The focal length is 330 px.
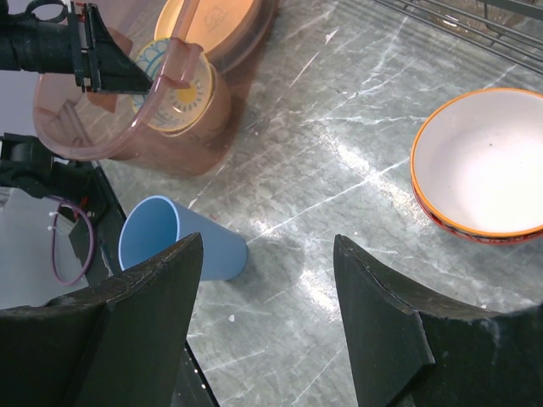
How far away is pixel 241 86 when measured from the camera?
50.3cm

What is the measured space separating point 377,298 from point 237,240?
0.33 meters

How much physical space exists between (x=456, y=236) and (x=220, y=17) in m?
0.46

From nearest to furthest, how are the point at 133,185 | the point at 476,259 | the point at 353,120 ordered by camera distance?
the point at 476,259 → the point at 353,120 → the point at 133,185

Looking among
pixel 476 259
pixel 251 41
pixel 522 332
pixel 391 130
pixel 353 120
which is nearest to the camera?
pixel 522 332

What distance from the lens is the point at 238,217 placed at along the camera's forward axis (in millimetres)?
439

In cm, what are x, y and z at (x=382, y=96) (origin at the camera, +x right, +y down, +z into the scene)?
(12.0, -12.1, 38.1)

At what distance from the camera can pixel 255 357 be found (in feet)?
1.22

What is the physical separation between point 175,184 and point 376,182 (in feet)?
1.03

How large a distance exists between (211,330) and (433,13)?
1.490 feet

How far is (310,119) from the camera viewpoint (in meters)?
0.42

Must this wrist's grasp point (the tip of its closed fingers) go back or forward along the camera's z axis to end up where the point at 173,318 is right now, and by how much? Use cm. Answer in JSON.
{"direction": "back", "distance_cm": 4.1}

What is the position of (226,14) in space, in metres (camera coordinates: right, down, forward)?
(-0.078, -0.288, 0.510)

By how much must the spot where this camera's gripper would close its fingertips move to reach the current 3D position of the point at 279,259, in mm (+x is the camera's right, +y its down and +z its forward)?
(7, 49, 243)

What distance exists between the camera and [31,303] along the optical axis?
0.59m

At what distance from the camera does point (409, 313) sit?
64mm

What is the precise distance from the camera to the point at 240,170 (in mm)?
460

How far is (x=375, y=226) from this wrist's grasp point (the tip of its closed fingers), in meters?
0.22

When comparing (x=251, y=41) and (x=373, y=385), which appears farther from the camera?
(x=251, y=41)

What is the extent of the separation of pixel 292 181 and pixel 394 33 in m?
0.21

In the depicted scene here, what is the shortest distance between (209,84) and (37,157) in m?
0.34

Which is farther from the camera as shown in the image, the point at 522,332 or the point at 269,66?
the point at 269,66

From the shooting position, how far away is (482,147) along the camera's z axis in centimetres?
27.9

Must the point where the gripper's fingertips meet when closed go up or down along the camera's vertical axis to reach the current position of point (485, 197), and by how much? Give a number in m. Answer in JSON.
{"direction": "up", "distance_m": 0.022}

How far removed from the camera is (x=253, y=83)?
0.49m

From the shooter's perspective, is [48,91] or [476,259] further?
[48,91]

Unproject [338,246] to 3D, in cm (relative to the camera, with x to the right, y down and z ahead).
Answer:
(2.5, 1.8, 13.5)
